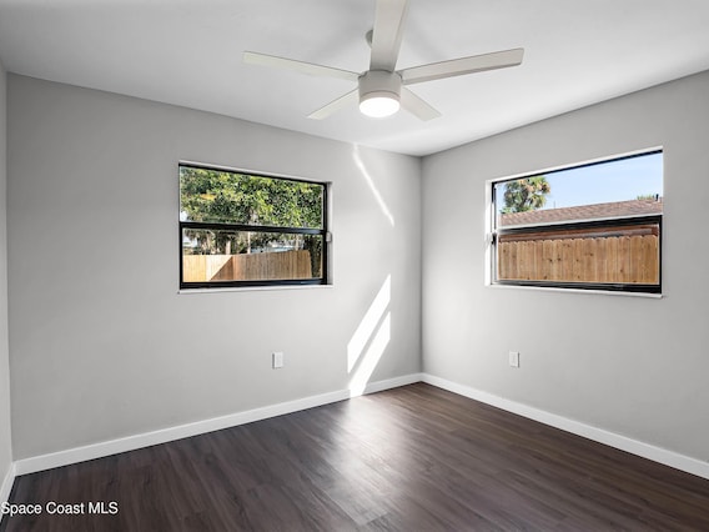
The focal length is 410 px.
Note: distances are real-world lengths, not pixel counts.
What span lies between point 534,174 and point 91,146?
131 inches

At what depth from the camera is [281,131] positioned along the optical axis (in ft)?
11.4

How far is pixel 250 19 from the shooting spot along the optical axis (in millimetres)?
1962

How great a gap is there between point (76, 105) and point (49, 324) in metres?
1.40

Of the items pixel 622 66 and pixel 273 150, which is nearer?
pixel 622 66

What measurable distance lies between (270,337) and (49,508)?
172 centimetres

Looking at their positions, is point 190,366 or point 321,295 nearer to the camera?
point 190,366

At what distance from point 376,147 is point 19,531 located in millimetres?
3725

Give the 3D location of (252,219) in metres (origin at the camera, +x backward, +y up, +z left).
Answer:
(-3.42, 0.39, 0.84)

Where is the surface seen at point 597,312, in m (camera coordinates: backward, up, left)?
(-3.03, -0.34, -1.77)

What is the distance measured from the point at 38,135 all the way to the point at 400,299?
10.6 feet

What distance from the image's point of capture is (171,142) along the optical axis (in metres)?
2.98

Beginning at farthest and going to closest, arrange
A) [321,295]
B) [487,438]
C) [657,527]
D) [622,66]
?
[321,295], [487,438], [622,66], [657,527]

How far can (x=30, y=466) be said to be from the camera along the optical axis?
8.23 ft

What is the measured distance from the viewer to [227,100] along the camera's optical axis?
2.89 meters

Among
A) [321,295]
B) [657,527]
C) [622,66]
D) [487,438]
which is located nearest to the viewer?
[657,527]

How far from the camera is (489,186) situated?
3.82m

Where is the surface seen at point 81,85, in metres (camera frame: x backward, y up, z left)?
(-2.64, 1.16, 1.75)

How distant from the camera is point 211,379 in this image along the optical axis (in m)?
3.17

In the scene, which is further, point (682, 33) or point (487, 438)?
point (487, 438)

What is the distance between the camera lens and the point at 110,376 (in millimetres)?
2766

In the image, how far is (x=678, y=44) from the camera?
219 centimetres

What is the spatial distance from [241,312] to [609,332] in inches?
108
